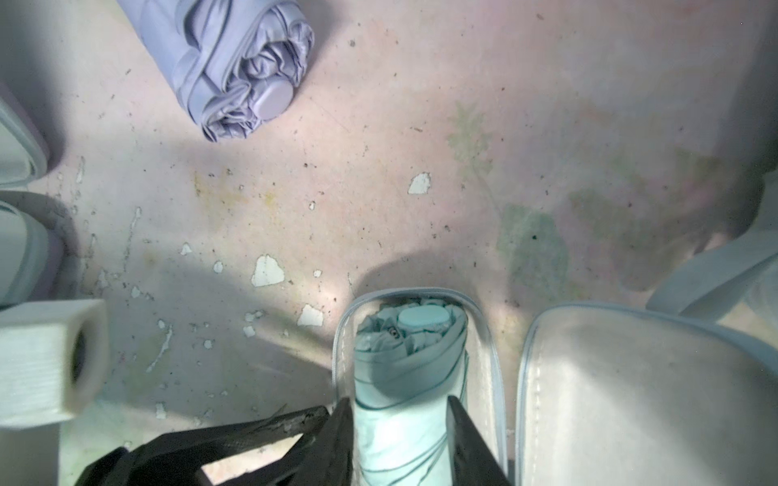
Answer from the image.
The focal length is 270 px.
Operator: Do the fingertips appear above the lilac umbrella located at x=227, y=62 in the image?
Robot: No.
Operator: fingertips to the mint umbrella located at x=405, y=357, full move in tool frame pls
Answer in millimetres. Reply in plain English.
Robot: Looks like 4 mm to the right, 0 mm up and 21 mm forward.
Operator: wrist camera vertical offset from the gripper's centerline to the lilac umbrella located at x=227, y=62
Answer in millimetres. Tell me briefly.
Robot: Move 103 mm up.
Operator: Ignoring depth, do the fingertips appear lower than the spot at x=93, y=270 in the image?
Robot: Yes.
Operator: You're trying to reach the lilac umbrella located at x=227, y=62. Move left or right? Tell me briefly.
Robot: Left, that's it.
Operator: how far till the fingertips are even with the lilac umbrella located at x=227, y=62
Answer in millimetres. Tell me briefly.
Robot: Roughly 69 mm.
